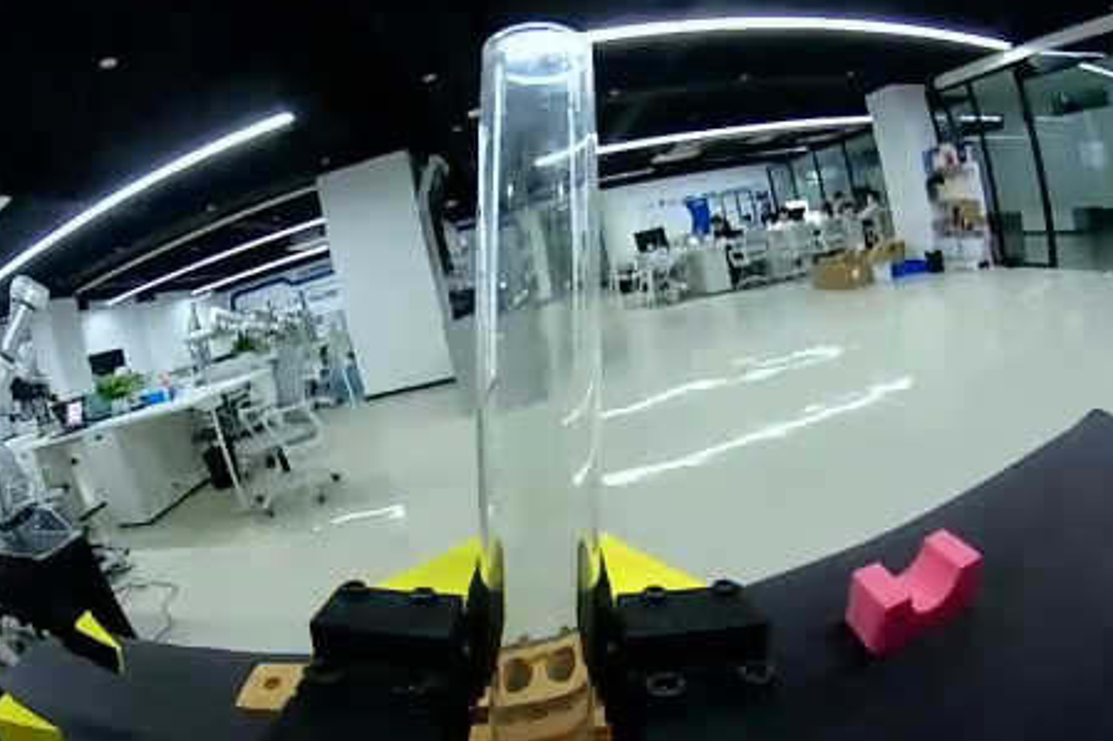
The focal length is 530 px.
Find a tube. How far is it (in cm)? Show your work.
Position in the image: (541, 281)
Opposite edges: (479, 469), (596, 469)
Apparent size = 596 - 479 = 117 px
Actual size ~ 2.3 cm
Depth = focal length * actual size / apparent size = 530 * 2.3 / 117 = 10.4 cm
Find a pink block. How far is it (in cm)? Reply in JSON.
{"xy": [893, 610], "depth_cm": 21.5}
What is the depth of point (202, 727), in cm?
22.6
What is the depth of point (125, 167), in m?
2.88
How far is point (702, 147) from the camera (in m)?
5.46
